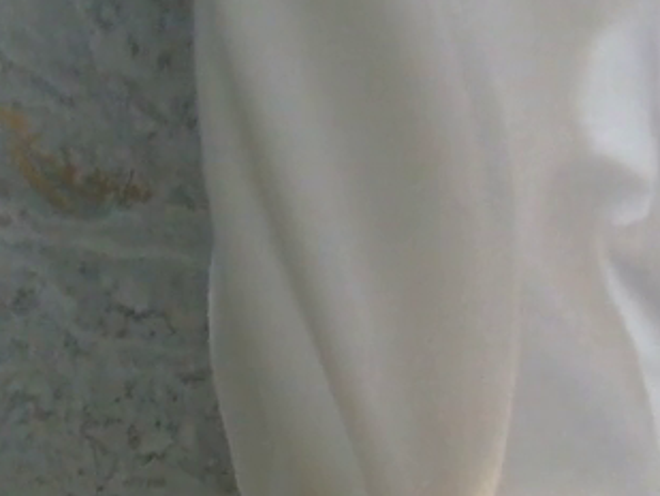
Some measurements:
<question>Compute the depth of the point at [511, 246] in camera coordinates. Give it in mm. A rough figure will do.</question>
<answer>116 mm.</answer>
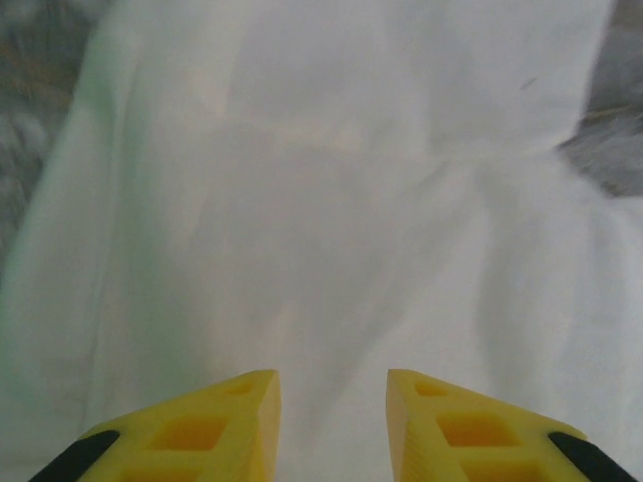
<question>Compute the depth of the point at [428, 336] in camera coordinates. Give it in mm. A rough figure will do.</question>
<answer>146 mm.</answer>
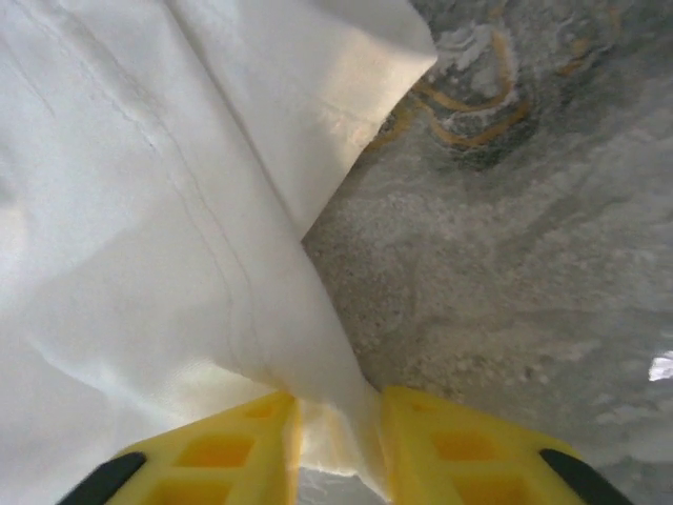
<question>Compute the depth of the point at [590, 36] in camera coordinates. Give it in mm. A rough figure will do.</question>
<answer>64 mm.</answer>
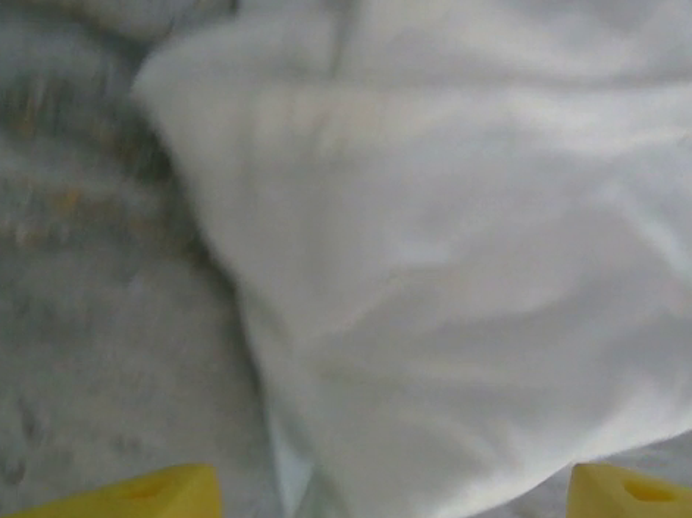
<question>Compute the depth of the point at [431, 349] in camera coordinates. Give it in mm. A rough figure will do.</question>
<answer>163 mm.</answer>
